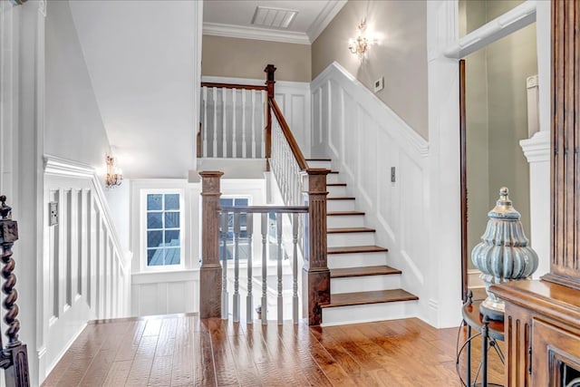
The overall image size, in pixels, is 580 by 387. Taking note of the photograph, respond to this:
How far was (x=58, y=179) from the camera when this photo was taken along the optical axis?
2.21 meters

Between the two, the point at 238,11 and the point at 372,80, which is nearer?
the point at 372,80

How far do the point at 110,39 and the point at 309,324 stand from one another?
2.85 m

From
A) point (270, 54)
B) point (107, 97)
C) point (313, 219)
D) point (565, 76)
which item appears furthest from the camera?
point (270, 54)

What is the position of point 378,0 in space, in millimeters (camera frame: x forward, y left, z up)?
(3684, -873, 1906)

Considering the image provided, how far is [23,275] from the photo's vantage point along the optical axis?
184cm

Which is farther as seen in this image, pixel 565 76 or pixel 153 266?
pixel 153 266

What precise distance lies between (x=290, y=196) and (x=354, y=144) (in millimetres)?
1037

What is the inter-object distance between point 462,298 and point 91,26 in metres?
3.64

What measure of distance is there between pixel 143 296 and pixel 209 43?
3647mm

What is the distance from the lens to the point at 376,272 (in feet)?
10.3

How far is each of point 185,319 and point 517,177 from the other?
3.43 m

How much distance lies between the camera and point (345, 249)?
341 cm

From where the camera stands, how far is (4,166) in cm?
173

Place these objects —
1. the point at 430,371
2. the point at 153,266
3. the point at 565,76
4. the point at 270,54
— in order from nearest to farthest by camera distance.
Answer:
1. the point at 565,76
2. the point at 430,371
3. the point at 153,266
4. the point at 270,54

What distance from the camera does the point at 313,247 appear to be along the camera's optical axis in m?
2.74

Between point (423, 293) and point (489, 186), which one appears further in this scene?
point (489, 186)

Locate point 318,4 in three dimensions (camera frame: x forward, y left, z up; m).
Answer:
(4.77, -0.37, 2.41)

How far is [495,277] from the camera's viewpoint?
4.86 feet

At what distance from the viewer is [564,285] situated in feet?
3.68

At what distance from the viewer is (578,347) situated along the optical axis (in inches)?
36.9

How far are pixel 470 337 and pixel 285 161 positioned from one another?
2661mm

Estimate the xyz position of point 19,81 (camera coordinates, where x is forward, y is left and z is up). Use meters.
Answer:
(1.84, 1.33, 0.55)
